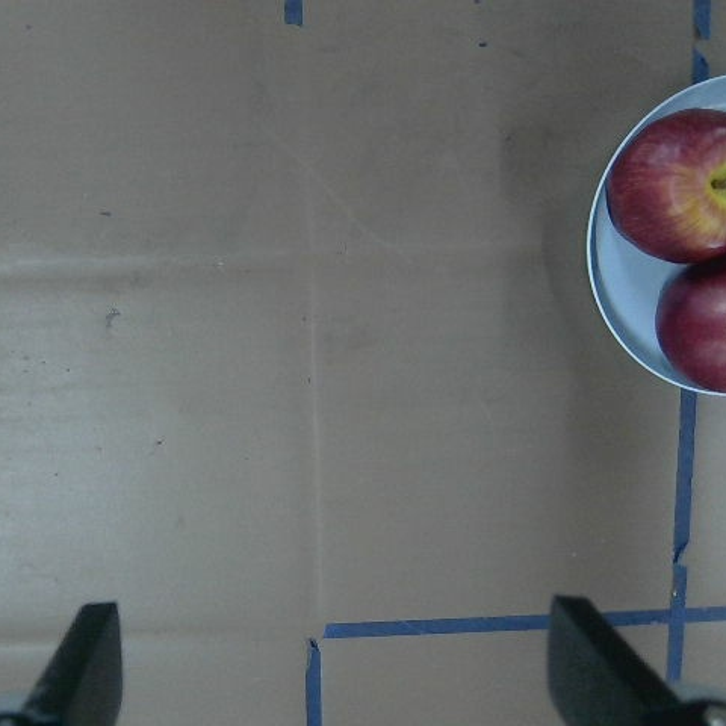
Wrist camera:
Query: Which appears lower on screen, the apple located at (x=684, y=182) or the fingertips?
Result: the fingertips
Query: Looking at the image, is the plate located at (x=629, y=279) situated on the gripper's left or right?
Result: right
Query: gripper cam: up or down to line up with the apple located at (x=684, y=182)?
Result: up
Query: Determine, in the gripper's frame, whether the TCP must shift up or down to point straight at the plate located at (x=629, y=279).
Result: up
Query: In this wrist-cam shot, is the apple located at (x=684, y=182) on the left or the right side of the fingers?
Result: right
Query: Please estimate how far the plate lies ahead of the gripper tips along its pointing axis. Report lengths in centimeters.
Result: approximately 25.9 centimetres
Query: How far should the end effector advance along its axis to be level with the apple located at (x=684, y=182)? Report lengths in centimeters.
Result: approximately 19.8 centimetres
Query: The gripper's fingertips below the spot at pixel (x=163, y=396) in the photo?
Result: yes
